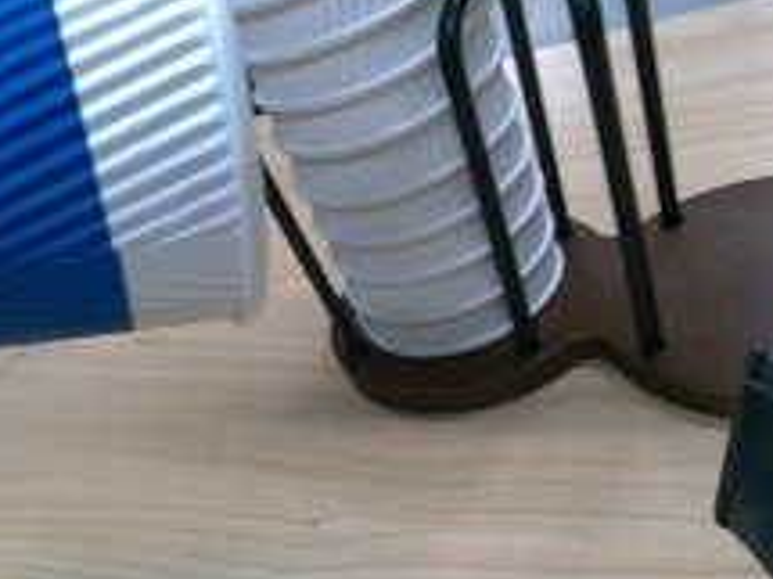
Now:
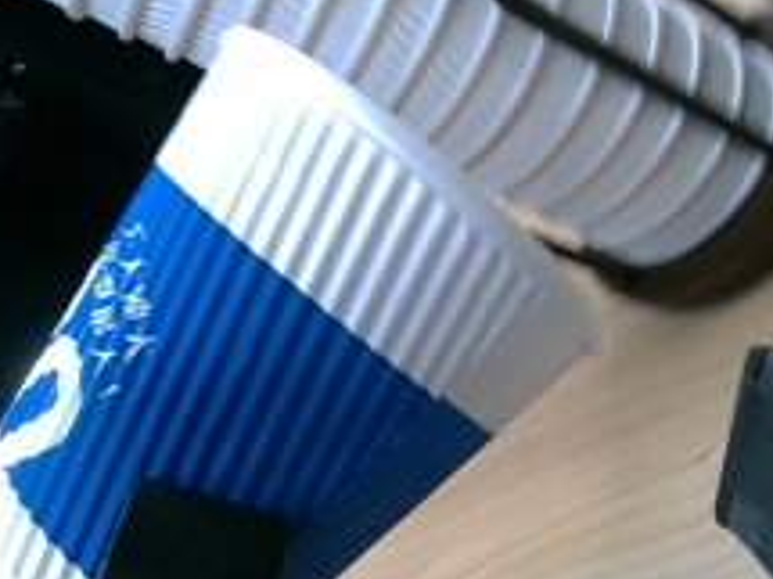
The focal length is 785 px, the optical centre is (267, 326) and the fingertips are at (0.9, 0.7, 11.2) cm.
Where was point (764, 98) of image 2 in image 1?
[543, 281]
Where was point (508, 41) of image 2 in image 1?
[420, 83]
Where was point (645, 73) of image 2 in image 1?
[492, 194]
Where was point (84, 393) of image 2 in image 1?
out of view
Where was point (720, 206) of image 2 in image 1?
[460, 340]
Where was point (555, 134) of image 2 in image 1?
[393, 190]
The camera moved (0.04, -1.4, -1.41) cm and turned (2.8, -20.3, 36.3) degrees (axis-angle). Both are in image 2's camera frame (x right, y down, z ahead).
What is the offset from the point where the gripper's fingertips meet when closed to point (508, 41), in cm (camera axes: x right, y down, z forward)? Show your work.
Match in image 1: (420, 83)
Lens distortion: small
Corrected for the turn = (420, 83) rotated by (-2.8, 20.3, -36.3) degrees = (528, -36)
Disparity in y = -36 - 41 = -77 px
Pixels from centre = -36 - 326 = -362 px
Depth = (focal length * move down - pixels from centre * move ahead) / disparity = (785 * (-1.4) - (-362) * (-1.41)) / (-77) = (-1099 - 510.42) / (-77) = -1609.42 / (-77) = 20.9 cm
Right of the camera = (x - centre x) * depth / focal length = (508 - 267) * 20.9 / 785 = 6.4 cm
Down from the camera = (y - centre y) * depth / focal length = (41 - 326) * 20.9 / 785 = -7.6 cm
Offset = (right, down, depth) - fingertips = (6.4, -7.6, 20.9) - (0.9, 0.7, 11.2) = (5.5, -8.3, 9.7) cm
Is that point where the fingertips would close? no
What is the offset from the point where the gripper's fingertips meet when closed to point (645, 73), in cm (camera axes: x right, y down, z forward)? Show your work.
Match in image 1: (492, 194)
Lens distortion: small
Corrected for the turn = (492, 194) rotated by (-2.8, 20.3, -36.3) degrees = (677, -3)
Disparity in y = -3 - 73 = -76 px
Pixels from centre = -3 - 326 = -329 px
Depth = (focal length * move down - pixels from centre * move ahead) / disparity = (785 * (-1.4) - (-329) * (-1.41)) / (-76) = (-1099 - 463.89) / (-76) = -1562.89 / (-76) = 20.6 cm
Right of the camera: about 10.0 cm
Down from the camera: about -6.7 cm
Offset = (right, down, depth) - fingertips = (10.0, -6.7, 20.6) - (0.9, 0.7, 11.2) = (9.1, -7.4, 9.4) cm
Is that point where the fingertips would close? no
